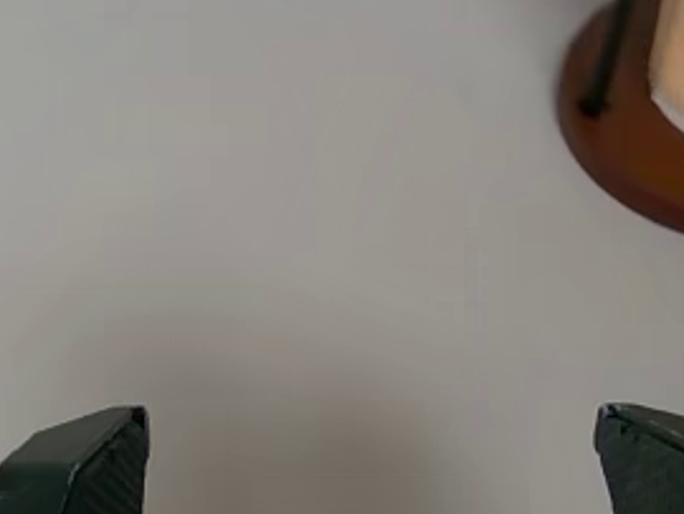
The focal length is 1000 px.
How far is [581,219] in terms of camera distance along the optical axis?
301mm

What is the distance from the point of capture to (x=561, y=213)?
302 millimetres

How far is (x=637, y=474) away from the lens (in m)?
0.10

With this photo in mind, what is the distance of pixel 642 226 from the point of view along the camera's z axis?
0.30m

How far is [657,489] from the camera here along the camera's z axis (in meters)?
0.09

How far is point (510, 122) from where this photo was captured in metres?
0.32
